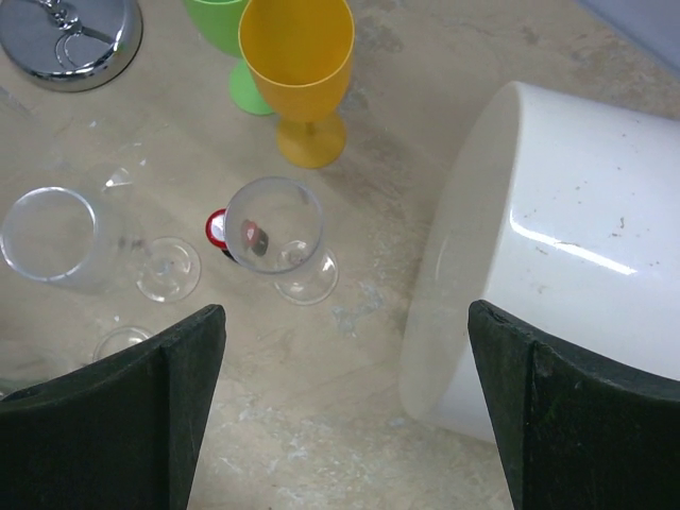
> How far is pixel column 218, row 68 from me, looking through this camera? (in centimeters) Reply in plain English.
About 46.1 cm from the camera.
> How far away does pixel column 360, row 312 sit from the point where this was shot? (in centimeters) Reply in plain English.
It's 42.5 cm away.
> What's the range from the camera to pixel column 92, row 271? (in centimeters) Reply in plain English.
About 26.1 cm.
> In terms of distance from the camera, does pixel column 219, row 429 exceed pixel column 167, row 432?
yes
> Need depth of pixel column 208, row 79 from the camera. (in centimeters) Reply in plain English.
45.9 cm or so.
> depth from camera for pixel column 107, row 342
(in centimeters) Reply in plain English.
Pixel column 107, row 342 sits about 41.4 cm away.
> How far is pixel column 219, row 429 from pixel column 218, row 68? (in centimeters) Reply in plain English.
My estimate is 38.3 cm.
